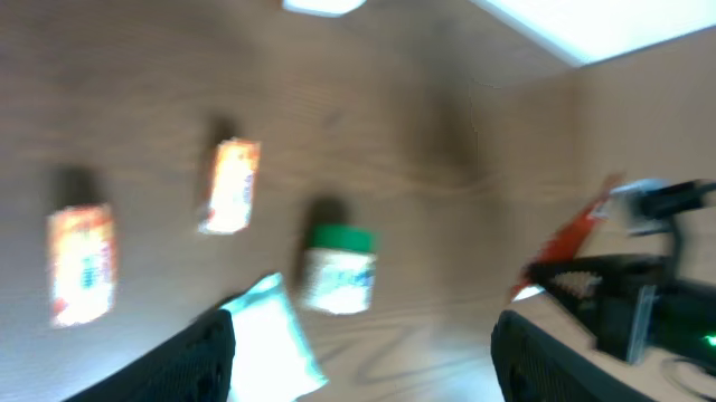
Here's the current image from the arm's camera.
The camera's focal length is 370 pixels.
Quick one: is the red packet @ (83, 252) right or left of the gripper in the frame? left
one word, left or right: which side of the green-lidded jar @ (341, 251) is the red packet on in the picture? left
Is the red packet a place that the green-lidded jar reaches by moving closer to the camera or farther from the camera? closer
